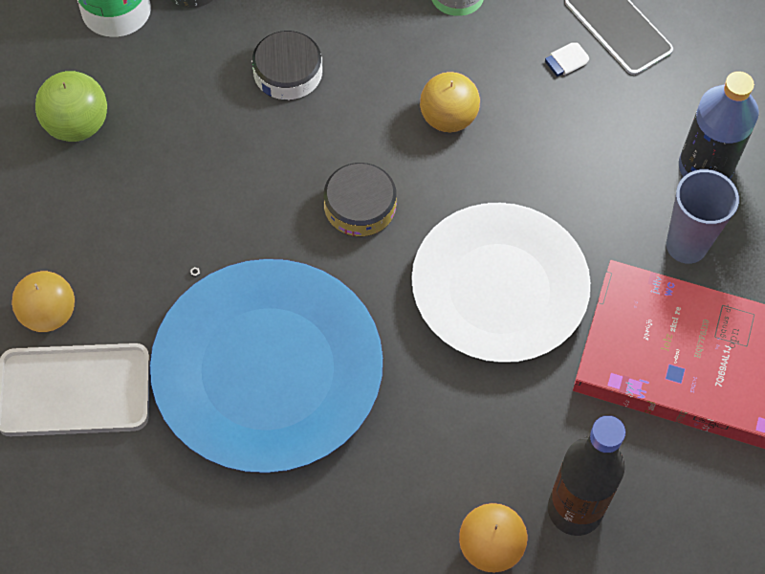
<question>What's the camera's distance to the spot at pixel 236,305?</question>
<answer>around 1.62 metres</answer>
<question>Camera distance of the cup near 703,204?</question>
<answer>around 1.63 metres</answer>
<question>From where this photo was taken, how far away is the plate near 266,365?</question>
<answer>around 1.59 metres</answer>
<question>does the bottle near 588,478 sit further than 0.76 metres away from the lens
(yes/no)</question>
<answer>yes</answer>
